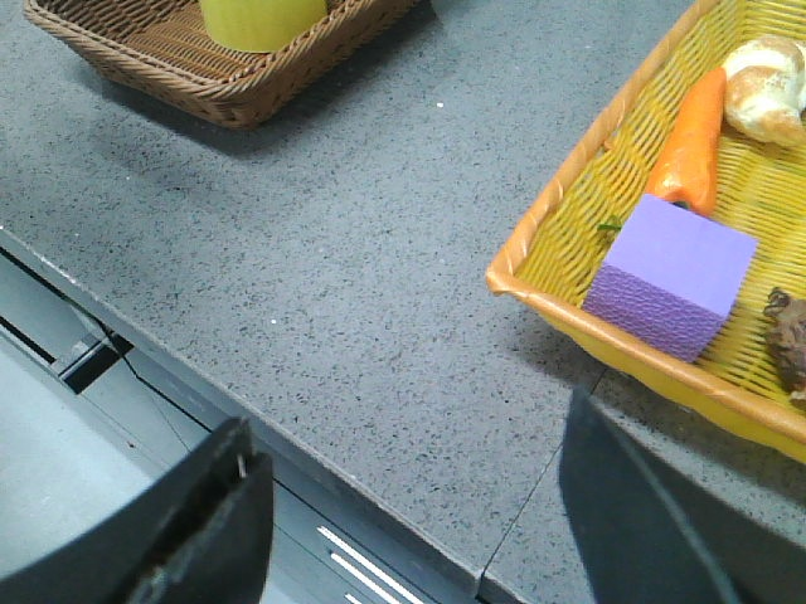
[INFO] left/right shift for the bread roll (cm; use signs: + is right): +23.8
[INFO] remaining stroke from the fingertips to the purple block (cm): 18.0
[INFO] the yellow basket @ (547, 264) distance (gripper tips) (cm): 23.3
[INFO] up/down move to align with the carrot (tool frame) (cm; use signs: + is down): -0.3
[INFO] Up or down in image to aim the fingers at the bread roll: up
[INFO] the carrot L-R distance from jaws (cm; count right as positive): +16.8
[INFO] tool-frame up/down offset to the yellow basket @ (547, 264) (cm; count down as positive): +3.4
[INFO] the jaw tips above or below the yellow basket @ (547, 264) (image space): below
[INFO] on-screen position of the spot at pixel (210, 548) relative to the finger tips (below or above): below
